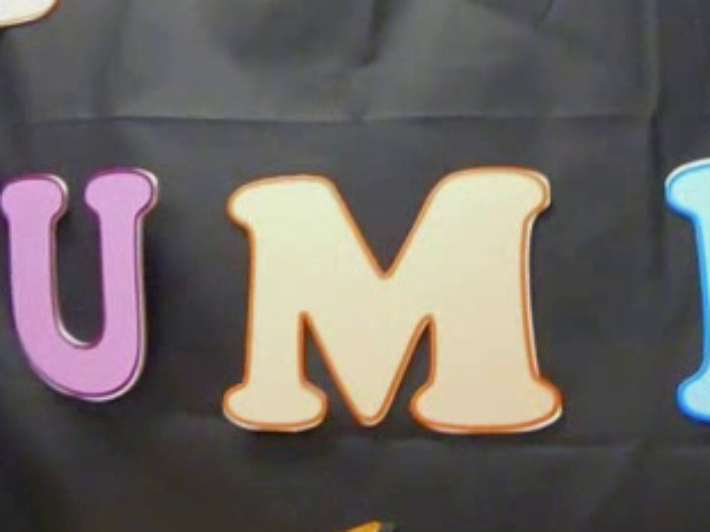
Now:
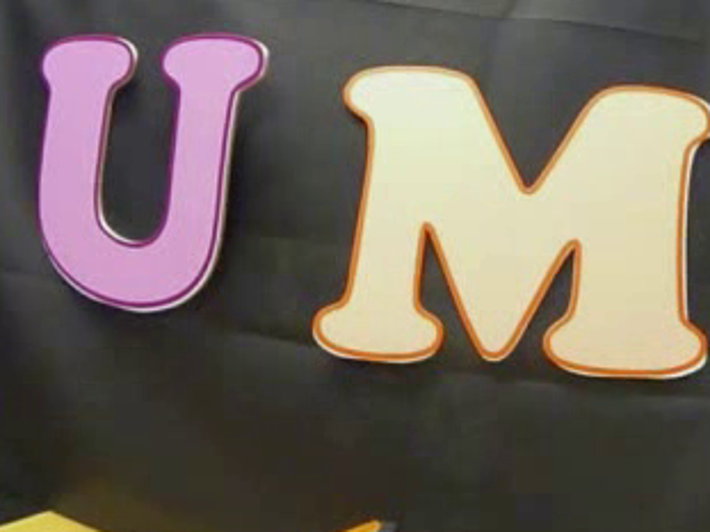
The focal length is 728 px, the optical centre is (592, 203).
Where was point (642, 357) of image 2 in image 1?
[501, 413]
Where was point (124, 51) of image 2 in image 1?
[57, 187]
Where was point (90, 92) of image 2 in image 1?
[37, 223]
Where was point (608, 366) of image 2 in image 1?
[471, 423]
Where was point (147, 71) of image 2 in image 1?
[75, 204]
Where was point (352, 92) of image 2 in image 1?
[234, 206]
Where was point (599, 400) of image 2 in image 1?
[472, 454]
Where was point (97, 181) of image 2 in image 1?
[51, 296]
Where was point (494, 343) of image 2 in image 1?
[369, 409]
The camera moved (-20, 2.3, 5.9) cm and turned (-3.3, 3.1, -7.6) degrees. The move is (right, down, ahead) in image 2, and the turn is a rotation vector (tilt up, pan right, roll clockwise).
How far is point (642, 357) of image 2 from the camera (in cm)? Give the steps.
Same point in image 1: (501, 413)
Lens distortion: too large to triangulate
Depth: about 64.5 cm
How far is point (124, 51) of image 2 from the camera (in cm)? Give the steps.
Same point in image 1: (57, 187)
Lens distortion: too large to triangulate
Depth: about 62.3 cm
